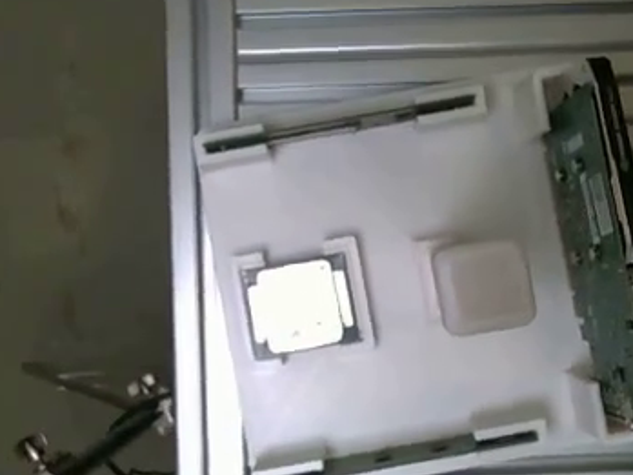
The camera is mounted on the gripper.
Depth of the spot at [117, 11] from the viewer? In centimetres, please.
130.6 cm.
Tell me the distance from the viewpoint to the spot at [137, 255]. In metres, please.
1.279 m.
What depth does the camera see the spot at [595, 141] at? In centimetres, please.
29.4 cm.
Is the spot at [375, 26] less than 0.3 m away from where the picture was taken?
No.
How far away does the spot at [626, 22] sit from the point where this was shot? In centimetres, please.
37.2 cm.
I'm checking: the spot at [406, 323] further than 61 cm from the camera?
No.
